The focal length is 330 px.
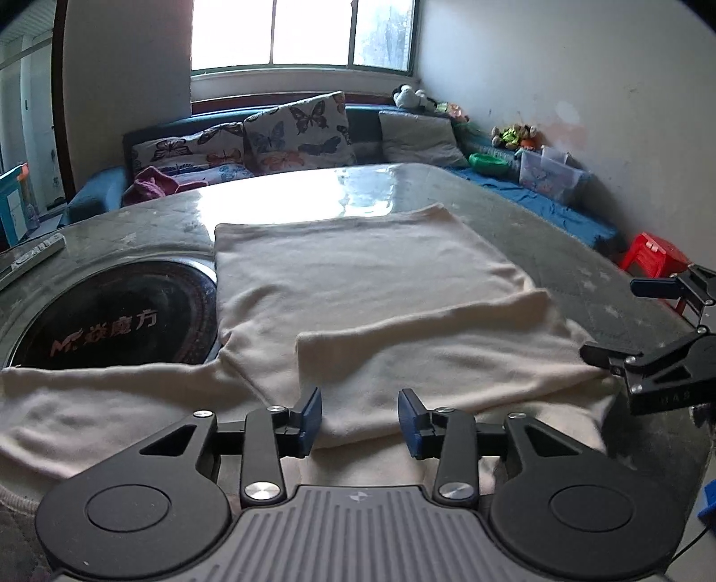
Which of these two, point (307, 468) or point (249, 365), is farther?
point (249, 365)

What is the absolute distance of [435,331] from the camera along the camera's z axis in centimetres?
22.6

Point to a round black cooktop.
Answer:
(117,313)

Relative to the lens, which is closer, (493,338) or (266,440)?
(266,440)

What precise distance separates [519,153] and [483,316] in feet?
6.846

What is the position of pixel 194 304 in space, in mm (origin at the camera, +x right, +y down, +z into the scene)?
(-139, -8, 255)

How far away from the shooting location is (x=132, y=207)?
0.425 metres

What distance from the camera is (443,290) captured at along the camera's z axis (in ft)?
0.912

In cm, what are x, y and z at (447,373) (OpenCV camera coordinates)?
(5.4, 3.7, 19.8)

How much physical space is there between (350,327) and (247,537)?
7.44 inches

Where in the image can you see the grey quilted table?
(581, 268)

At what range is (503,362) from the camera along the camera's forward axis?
0.210 metres

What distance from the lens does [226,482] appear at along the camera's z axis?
12.9cm

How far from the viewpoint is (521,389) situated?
0.185 metres

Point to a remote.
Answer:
[31, 257]

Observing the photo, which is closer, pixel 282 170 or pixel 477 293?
pixel 477 293

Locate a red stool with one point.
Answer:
[653, 257]

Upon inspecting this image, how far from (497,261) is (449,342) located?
6.10 inches

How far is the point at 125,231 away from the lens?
356mm

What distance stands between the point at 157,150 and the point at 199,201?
1331 millimetres

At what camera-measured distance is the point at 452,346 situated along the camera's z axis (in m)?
0.219

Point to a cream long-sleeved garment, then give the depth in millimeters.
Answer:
(371, 286), 276 millimeters
